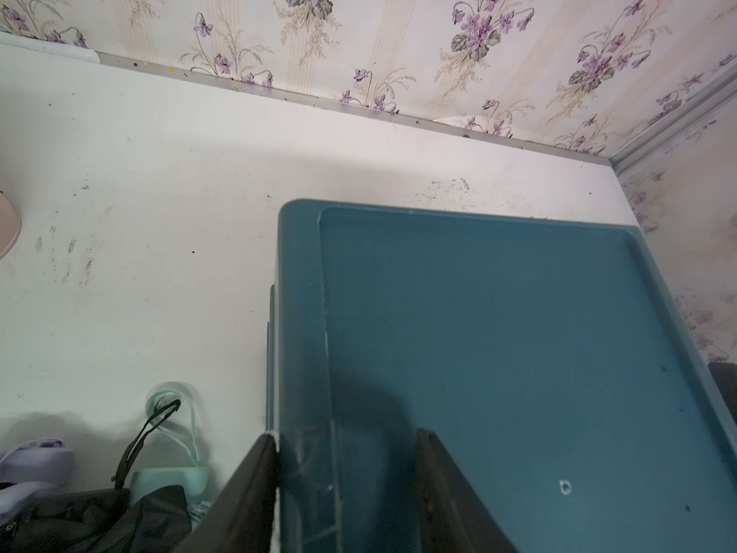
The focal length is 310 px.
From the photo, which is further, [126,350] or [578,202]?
[578,202]

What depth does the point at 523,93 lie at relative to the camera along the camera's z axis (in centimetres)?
53.4

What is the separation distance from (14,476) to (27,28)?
1.581 ft

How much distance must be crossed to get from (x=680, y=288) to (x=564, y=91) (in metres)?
0.402

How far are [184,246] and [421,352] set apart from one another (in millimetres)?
302

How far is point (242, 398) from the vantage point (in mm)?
284

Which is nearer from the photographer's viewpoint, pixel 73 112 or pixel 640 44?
pixel 73 112

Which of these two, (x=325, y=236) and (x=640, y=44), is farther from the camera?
(x=640, y=44)

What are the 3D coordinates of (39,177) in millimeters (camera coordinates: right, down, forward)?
(-335, -94, 295)

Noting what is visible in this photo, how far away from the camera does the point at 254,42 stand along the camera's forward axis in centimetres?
40.9

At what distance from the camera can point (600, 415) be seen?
0.422ft

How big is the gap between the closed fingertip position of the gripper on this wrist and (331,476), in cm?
1.5

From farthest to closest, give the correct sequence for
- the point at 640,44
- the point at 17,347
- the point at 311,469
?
the point at 640,44
the point at 17,347
the point at 311,469

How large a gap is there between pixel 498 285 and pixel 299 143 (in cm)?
36.4

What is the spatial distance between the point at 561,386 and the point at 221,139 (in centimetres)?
41.8

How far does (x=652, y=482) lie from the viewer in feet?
0.410

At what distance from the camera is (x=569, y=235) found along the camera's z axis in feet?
0.534

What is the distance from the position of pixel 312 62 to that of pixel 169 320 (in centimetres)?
38.0

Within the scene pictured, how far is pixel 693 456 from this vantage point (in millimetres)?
135

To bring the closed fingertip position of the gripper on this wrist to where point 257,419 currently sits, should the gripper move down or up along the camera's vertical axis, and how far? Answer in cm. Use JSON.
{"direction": "down", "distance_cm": 7.4}

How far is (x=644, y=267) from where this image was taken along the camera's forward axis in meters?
0.168

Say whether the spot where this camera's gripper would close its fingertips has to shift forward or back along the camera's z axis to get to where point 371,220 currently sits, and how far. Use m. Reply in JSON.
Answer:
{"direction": "forward", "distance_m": 0.032}

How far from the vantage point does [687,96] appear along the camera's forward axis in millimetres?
576

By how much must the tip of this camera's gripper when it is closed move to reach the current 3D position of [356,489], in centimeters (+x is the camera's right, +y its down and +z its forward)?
(0.2, 0.5, -1.0)

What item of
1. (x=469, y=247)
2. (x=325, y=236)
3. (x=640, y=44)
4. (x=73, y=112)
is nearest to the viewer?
(x=325, y=236)

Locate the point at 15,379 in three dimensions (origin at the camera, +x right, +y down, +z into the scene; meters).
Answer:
(-0.287, 0.078, 0.236)

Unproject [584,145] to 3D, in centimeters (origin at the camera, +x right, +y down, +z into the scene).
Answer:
(43.6, -24.9, 65.3)
